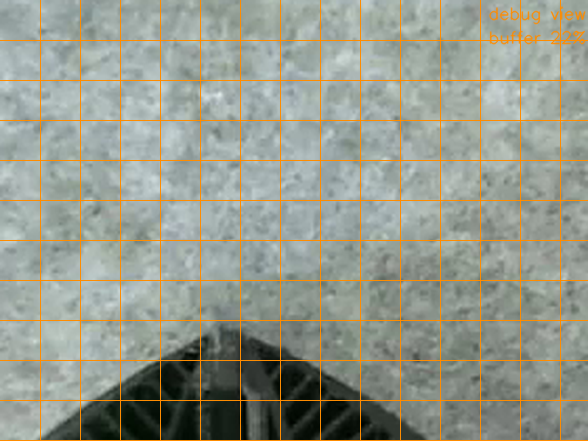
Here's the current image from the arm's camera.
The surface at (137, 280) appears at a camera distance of 4.6 inches.
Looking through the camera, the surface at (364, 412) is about 4.1 inches away.
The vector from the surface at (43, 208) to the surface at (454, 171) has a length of 2.0 inches.
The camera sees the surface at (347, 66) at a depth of 4.4 inches.
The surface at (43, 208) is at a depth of 4.5 inches.
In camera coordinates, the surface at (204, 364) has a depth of 4.5 inches.
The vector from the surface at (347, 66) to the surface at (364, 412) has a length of 1.6 inches.
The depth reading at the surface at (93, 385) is 4.7 inches.
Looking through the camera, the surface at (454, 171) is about 4.6 inches away.
